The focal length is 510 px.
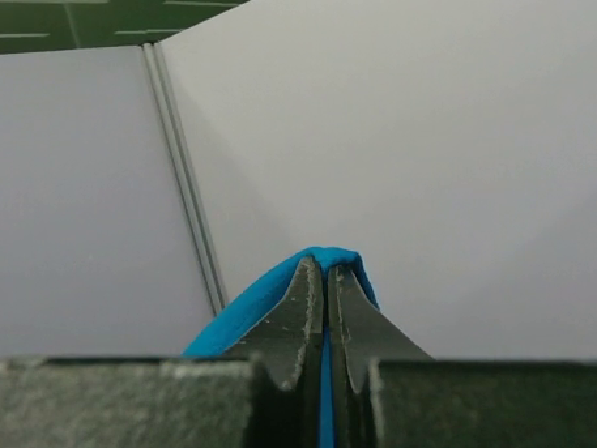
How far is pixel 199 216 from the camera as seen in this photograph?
105.2 centimetres

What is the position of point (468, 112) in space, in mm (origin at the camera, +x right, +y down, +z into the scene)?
(219, -144, 643)

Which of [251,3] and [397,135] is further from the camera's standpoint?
[251,3]

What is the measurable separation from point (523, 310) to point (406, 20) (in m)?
0.42

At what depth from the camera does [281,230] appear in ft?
3.02

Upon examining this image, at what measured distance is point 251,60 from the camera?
2.826 ft

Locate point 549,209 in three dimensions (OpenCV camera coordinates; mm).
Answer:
(309, -18, 610)

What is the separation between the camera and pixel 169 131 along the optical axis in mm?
1031

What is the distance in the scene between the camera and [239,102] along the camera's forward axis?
0.91 metres

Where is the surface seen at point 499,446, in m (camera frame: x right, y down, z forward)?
(0.012, 0.013, 0.031)

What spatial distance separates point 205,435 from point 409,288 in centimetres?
76.8

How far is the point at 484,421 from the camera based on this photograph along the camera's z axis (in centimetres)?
3.2

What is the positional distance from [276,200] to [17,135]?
1.437 feet

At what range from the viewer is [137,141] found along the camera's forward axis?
3.281ft

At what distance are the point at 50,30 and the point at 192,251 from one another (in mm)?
2351

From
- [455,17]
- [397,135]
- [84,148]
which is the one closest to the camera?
[455,17]

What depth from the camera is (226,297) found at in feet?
3.54

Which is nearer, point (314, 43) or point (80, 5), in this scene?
point (314, 43)

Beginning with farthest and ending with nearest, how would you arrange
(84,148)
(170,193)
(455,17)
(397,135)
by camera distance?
(170,193), (84,148), (397,135), (455,17)

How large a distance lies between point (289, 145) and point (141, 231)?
0.35 metres

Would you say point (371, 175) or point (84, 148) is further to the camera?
point (84, 148)

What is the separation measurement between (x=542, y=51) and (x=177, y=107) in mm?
693

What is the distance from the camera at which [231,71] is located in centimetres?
89.7
